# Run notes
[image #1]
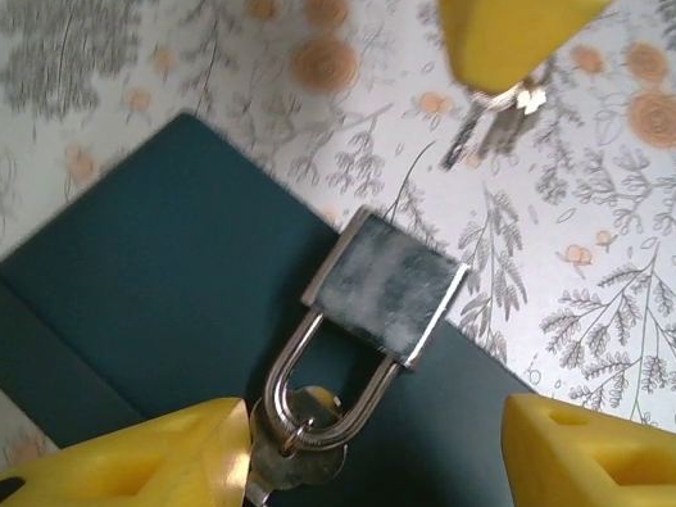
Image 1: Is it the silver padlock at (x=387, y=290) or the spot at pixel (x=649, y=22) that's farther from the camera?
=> the spot at pixel (x=649, y=22)
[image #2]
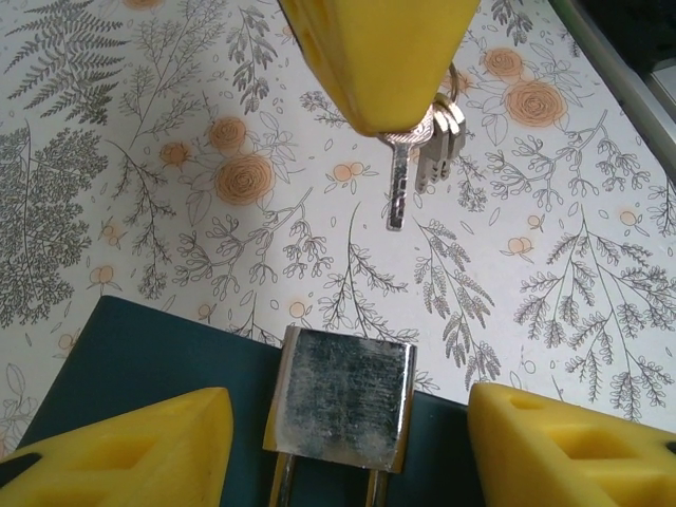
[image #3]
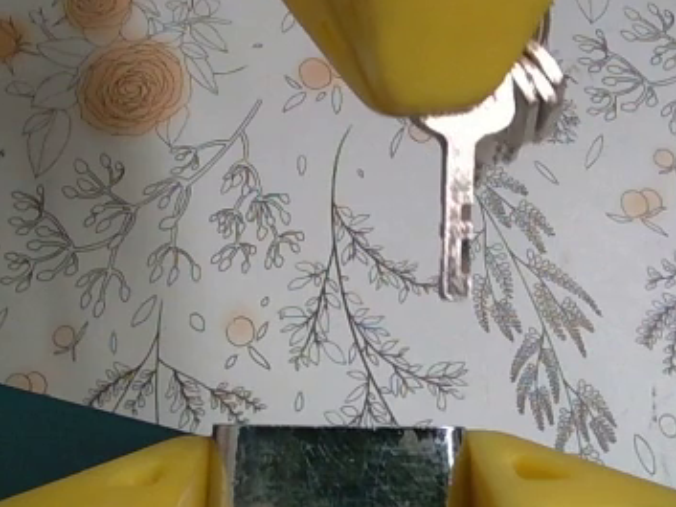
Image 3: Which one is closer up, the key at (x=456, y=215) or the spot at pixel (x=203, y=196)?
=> the key at (x=456, y=215)
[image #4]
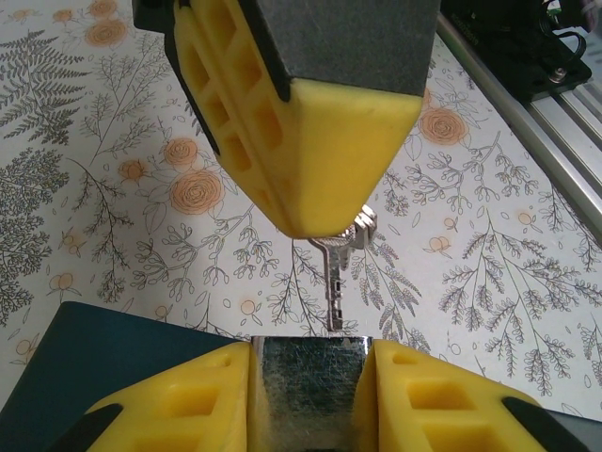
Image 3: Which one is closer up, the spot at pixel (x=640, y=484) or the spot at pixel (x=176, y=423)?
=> the spot at pixel (x=640, y=484)
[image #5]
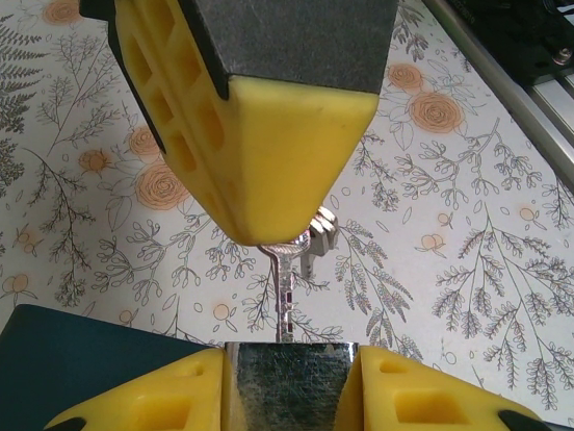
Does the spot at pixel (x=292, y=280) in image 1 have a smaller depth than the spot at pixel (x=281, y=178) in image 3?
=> yep
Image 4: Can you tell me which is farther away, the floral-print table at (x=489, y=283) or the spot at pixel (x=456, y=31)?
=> the spot at pixel (x=456, y=31)
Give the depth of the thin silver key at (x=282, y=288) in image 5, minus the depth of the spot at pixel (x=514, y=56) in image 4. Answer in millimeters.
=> -226 millimetres
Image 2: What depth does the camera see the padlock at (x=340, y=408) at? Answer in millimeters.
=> 85 millimetres
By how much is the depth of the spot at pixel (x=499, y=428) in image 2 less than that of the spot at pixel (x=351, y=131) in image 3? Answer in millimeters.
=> 176 millimetres
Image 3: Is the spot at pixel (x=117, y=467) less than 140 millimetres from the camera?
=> yep
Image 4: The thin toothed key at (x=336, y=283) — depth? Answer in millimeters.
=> 94 millimetres
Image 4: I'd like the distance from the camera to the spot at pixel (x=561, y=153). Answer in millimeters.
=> 285 millimetres
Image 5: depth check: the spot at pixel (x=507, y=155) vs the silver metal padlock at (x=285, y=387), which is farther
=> the spot at pixel (x=507, y=155)
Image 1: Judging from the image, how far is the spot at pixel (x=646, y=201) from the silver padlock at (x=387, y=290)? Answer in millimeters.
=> 233 millimetres
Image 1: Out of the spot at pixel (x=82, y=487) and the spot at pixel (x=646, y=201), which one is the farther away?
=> the spot at pixel (x=646, y=201)
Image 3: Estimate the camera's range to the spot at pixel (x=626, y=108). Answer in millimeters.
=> 254 millimetres
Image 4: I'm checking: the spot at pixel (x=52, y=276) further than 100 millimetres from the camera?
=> yep
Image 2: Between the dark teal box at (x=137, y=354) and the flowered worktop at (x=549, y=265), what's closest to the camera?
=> the dark teal box
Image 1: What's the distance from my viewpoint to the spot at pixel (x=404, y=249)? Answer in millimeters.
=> 108 millimetres
